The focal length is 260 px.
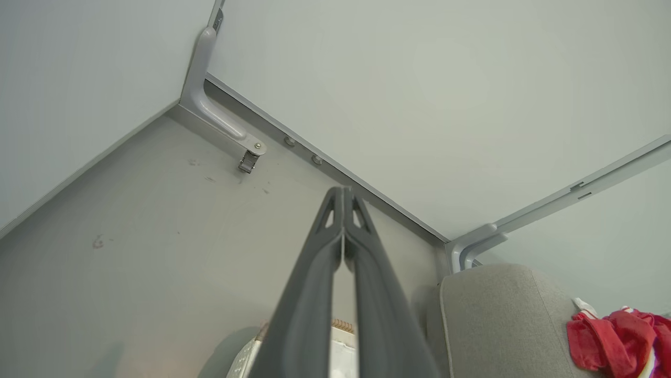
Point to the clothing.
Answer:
[618, 341]

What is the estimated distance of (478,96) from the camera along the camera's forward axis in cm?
56.7

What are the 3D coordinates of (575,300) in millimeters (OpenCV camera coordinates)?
(516, 260, 524)

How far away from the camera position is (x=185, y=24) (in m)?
0.380

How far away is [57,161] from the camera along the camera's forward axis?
11.89 inches

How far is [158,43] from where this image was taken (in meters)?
0.349

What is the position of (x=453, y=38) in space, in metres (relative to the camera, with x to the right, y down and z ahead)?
(0.234, -0.283, 0.499)

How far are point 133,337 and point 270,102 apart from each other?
1.787 feet

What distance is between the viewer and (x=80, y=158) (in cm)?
34.3

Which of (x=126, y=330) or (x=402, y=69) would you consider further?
(x=402, y=69)

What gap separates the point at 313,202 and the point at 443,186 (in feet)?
1.261

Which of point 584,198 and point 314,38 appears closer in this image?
point 314,38

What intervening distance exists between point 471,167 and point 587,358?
453 mm

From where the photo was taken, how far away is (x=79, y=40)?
0.228m

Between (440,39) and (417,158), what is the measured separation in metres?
0.297

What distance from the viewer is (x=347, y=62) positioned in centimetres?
56.3

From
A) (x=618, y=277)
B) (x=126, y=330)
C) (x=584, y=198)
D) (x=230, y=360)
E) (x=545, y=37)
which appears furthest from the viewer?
(x=618, y=277)

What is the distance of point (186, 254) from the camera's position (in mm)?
462
